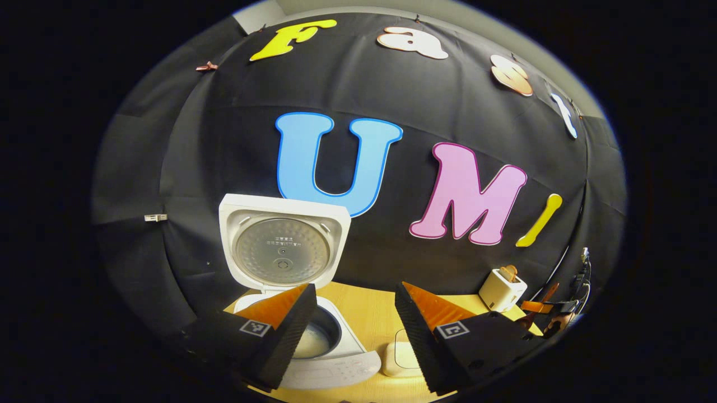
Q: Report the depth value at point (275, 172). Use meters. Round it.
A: Somewhere near 0.47 metres.
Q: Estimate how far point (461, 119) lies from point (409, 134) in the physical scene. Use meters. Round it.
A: Straight line: 0.17 metres.
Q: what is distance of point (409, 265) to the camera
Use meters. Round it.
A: The depth is 0.54 metres.
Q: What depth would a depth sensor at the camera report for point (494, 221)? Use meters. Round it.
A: It's roughly 0.46 metres from the lens.
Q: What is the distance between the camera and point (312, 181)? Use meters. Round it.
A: About 0.47 metres.
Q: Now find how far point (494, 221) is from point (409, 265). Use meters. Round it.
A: Close to 0.33 metres.
